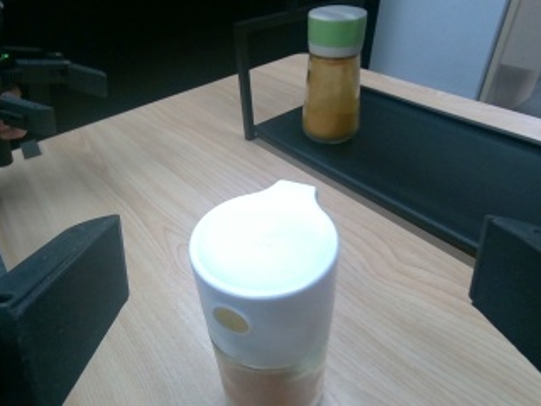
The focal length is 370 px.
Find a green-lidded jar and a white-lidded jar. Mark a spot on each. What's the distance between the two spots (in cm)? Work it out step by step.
Green-lidded jar: pixel (335, 21), depth ≈ 36.1 cm
White-lidded jar: pixel (264, 239), depth ≈ 16.0 cm
Gap across the image ≈ 20.7 cm
Depth gap = 36.1 - 16.0 = 20.1 cm
Total distance = sqrt(gap across the image^2 + depth gap^2) = sqrt(20.7^2 + 20.1^2) = 28.9 cm
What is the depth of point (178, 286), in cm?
31.9
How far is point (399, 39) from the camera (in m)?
1.718
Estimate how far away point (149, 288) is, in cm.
32.0
